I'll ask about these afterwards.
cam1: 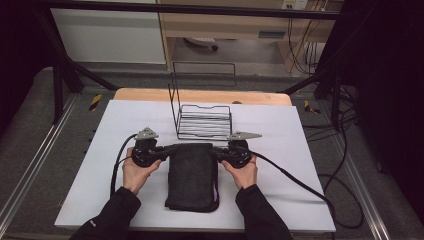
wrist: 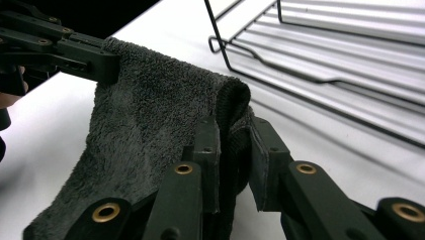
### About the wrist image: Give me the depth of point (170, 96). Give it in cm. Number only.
14.2

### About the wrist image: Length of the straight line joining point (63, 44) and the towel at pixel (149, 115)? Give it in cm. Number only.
7.5

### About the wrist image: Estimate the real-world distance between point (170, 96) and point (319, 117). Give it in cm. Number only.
13.3

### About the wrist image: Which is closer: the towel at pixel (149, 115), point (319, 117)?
towel at pixel (149, 115)

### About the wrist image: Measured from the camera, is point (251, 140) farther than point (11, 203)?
No

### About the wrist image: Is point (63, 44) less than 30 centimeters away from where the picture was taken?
Yes

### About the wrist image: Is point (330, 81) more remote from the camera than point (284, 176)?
Yes

